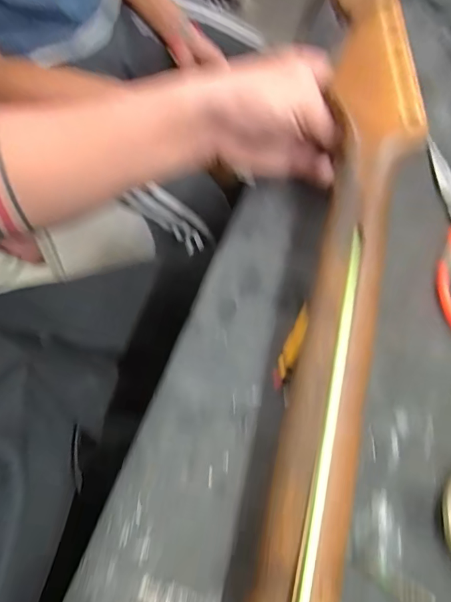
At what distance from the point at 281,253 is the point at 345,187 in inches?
2.88

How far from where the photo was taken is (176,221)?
2.388ft

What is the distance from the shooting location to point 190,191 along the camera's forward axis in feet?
2.40

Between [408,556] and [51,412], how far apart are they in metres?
0.31

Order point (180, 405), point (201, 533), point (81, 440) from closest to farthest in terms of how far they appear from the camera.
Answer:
point (201, 533) < point (180, 405) < point (81, 440)

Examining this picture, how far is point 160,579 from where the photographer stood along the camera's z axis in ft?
0.77

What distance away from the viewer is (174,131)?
357 millimetres

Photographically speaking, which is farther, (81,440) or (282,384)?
(81,440)

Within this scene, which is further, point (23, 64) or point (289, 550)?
point (23, 64)

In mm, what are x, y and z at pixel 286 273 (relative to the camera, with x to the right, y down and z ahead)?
(50, -21, 337)

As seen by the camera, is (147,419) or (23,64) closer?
(147,419)

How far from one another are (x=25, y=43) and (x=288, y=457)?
74.3cm

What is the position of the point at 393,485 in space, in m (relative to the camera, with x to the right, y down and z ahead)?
(0.112, 0.123, 0.257)

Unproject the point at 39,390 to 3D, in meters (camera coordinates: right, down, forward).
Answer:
(-0.167, 0.083, 0.380)

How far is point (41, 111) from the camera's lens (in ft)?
1.24

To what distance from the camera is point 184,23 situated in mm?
823

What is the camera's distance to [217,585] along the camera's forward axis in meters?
0.23

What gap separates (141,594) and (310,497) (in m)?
0.12

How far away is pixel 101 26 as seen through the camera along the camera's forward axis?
760mm

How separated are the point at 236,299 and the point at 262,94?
6.03 inches

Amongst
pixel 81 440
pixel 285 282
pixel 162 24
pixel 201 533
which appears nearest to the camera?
pixel 201 533

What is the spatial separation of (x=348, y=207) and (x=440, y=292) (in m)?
0.10

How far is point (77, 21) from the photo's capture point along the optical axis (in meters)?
0.73
